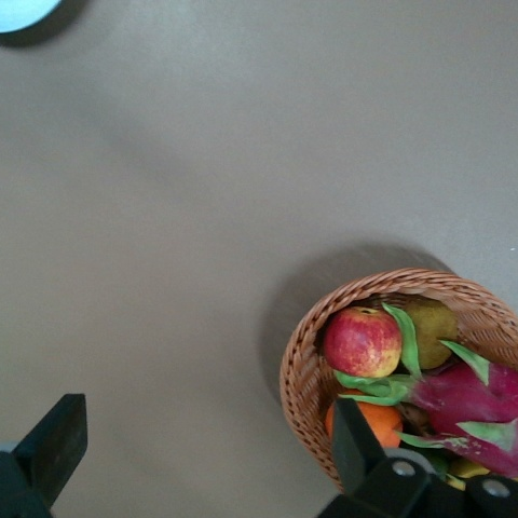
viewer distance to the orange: 0.410 m
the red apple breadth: 0.071 m
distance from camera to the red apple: 0.387 m
